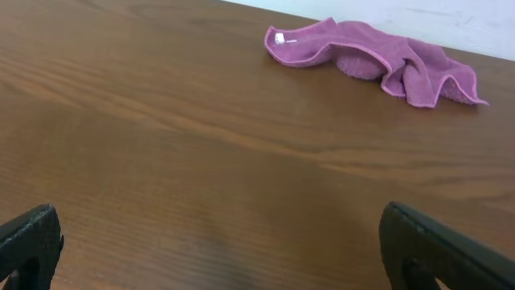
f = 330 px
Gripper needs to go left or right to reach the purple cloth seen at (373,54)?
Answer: right
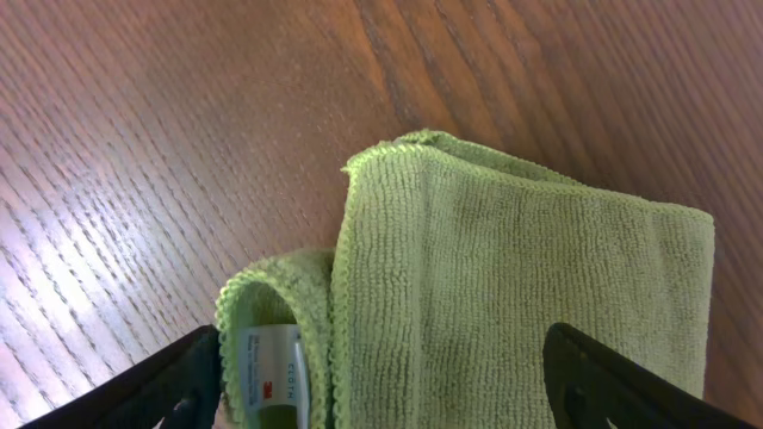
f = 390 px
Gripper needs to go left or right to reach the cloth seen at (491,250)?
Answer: right
